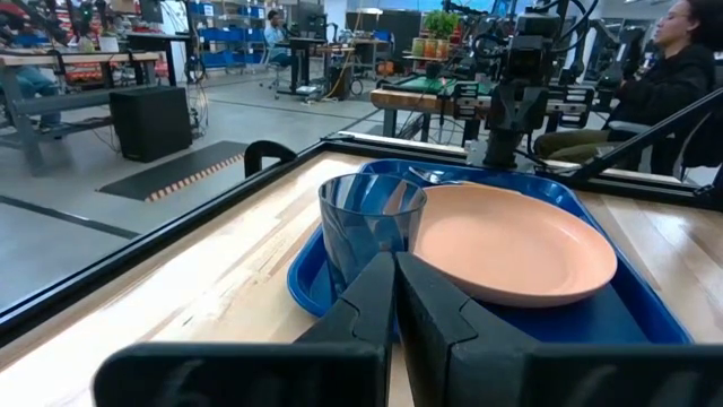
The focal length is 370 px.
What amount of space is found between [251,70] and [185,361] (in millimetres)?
6338

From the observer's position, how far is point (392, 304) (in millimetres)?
74

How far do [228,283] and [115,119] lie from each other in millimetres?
3165

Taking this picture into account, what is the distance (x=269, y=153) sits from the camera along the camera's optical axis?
2.172ft

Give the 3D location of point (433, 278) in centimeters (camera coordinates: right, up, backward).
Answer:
(1.6, -1.7, -8.6)

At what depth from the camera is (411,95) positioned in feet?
5.465

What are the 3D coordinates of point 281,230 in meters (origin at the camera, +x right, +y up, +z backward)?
(-0.105, -0.030, -0.470)

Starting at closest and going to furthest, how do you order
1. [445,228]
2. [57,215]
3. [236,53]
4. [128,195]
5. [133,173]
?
[445,228], [57,215], [128,195], [133,173], [236,53]

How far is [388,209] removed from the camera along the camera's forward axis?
32.3 cm

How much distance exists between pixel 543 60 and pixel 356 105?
472.3 centimetres

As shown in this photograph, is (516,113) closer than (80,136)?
Yes

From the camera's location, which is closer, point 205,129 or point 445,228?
point 445,228

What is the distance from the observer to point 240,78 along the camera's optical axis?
5814mm

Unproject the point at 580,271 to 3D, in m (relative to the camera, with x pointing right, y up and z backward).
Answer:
(0.229, -0.069, -0.384)

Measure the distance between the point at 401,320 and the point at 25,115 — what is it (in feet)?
11.159

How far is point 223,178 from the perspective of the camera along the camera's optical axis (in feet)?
8.809

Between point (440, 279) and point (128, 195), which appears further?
point (128, 195)

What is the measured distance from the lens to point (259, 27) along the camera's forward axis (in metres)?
5.328

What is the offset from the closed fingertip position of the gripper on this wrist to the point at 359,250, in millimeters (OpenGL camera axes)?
(-13, -14, -166)

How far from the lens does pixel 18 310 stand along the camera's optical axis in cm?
29.9

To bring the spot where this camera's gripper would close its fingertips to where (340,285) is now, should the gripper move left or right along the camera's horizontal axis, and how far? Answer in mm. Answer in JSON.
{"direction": "left", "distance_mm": 30}

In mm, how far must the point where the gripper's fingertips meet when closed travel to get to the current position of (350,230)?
161

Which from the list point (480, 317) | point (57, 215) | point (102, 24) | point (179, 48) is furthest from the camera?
point (179, 48)

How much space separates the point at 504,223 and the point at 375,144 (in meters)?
0.387

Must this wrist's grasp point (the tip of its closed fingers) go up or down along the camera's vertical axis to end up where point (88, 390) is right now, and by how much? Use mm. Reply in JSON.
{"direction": "down", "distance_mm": 109}

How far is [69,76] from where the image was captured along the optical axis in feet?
9.481

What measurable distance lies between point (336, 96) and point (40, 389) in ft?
17.612
